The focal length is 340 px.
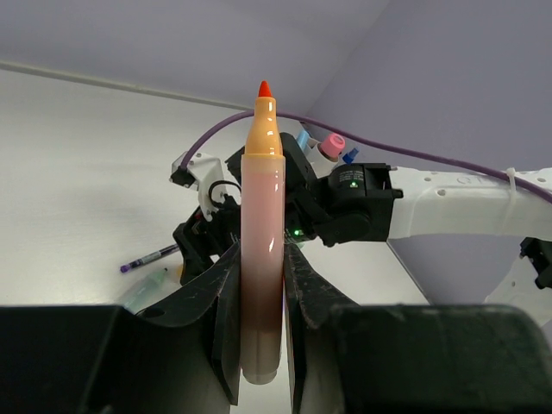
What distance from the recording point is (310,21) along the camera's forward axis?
82.7 cm

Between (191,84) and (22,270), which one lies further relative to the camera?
(191,84)

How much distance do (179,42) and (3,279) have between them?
56.9cm

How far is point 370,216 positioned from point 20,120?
1.737ft

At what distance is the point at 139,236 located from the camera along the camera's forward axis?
1.600 ft

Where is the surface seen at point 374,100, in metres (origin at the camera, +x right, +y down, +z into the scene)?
(0.267, -0.309, 0.932)

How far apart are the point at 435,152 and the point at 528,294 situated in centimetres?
51.5

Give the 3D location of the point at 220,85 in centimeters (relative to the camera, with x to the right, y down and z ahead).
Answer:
(-14.9, -32.3, 86.2)

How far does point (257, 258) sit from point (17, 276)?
390 mm

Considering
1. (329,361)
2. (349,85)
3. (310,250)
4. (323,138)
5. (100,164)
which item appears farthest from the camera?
(323,138)

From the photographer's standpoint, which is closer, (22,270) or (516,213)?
(516,213)

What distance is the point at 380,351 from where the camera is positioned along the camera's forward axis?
0.03 metres

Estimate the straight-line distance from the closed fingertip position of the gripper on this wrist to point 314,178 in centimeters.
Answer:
22.3

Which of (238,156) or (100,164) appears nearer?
(238,156)

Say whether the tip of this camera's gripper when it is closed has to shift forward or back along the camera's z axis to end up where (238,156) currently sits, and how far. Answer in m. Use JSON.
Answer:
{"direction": "forward", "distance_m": 0.184}

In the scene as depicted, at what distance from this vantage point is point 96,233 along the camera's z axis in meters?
0.46

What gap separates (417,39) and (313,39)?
0.854 ft

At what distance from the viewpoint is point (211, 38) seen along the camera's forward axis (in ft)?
2.44

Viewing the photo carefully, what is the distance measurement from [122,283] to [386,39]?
0.87 m

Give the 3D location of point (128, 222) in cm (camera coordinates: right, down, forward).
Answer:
(-22.0, 1.5, 49.3)

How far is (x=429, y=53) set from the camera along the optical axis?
81.4 cm

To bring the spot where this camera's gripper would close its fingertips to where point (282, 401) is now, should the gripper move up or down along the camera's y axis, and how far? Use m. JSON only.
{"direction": "down", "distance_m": 0.020}

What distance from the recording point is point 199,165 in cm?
37.8

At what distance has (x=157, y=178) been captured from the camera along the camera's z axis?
579 millimetres

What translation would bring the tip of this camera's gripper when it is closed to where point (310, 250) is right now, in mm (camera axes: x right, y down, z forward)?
(69, 62, 531)

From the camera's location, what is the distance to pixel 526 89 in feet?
2.23

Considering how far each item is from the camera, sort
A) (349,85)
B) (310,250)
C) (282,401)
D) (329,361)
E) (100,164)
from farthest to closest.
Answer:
(349,85), (310,250), (100,164), (282,401), (329,361)
